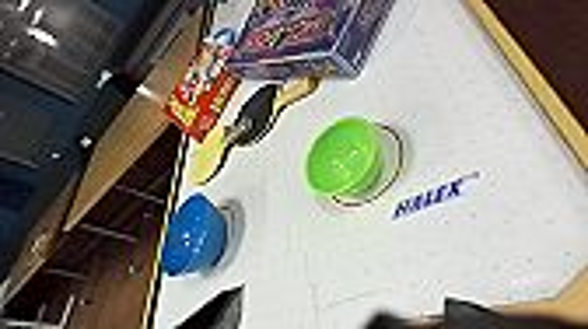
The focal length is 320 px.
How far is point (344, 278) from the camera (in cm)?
38.6
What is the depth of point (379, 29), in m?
0.517
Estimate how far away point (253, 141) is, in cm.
65.9
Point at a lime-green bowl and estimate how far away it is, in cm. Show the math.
Location: (344, 159)
Edge pixels: (343, 120), (343, 194)
Size in pixels = 194 - 120 = 74 px
True size ≈ 10.1 cm
Distance = focal length × true size / size in pixels = 320 × 10.1 / 74 = 43.7 cm
